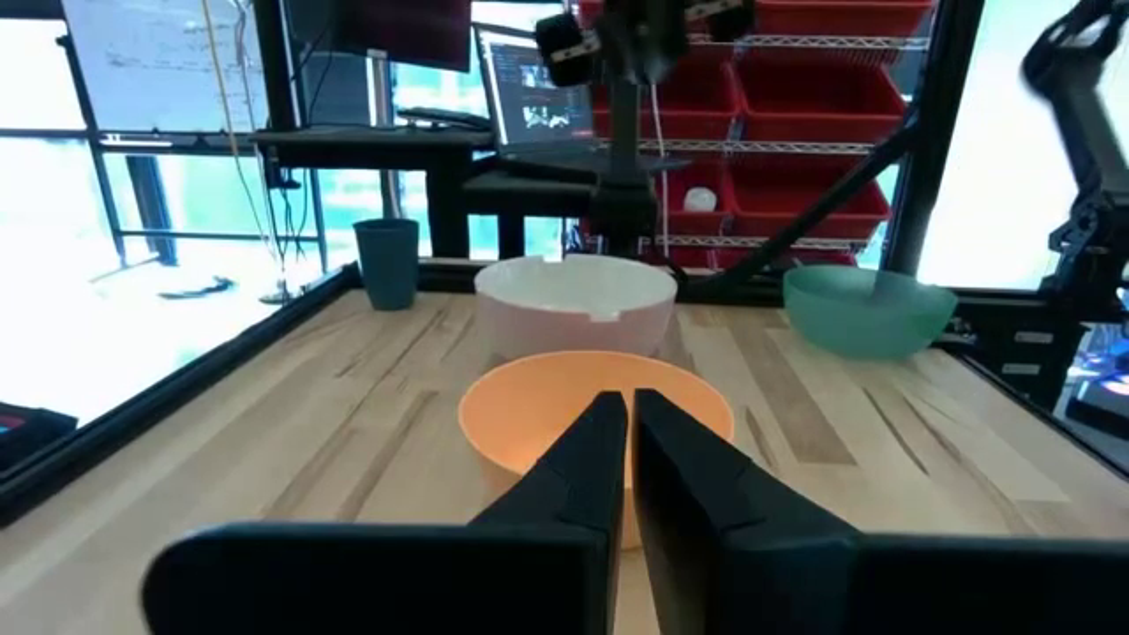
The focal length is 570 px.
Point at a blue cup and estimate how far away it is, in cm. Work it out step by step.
Pixel: (385, 235)
Edge pixels: (360, 264), (417, 264)
Size in pixels = 417 - 360 = 57 px
Physical size ≈ 6.7 cm
Depth = focal length × physical size / size in pixels = 570 × 6.7 / 57 = 67.0 cm
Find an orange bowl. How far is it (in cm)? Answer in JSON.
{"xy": [526, 399], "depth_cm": 38.5}
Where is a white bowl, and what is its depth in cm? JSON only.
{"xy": [577, 320], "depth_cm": 36.4}
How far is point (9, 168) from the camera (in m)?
3.40
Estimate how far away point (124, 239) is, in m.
3.58
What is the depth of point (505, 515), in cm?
6.0
